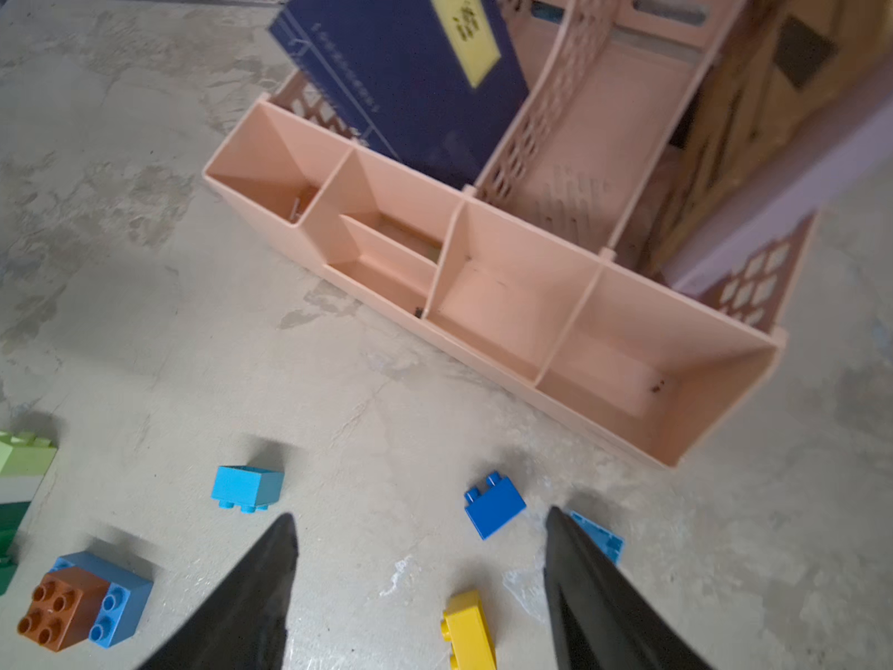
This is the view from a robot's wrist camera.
Work out how far left or right the dark blue brick is from the claw.
(A) right: 4.1cm (B) left: 4.1cm
(A) right: 4.1cm
How far forward until the jaws are level with the dark blue brick?
(A) 20.2cm (B) 44.2cm (C) 9.2cm (D) 4.2cm
(C) 9.2cm
